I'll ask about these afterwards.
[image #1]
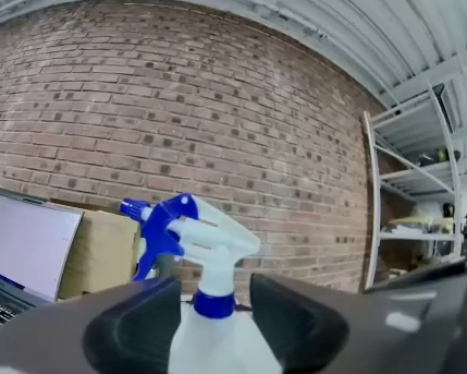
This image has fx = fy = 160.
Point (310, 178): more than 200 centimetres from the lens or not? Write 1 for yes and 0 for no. 0
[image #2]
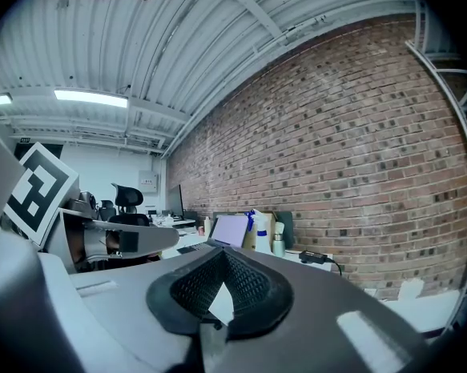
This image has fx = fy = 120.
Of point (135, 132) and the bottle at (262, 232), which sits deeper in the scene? Point (135, 132) is more distant.
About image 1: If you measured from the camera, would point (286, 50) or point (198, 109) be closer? Point (198, 109), by the look of it.
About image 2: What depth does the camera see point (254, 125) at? Depth: 107 centimetres.
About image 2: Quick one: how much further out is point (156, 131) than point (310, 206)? I'd say 137 centimetres.
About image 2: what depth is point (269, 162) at 95 centimetres.
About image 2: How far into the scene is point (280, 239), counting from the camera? Estimated at 62 centimetres.
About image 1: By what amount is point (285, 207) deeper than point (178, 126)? It's 13 centimetres deeper.
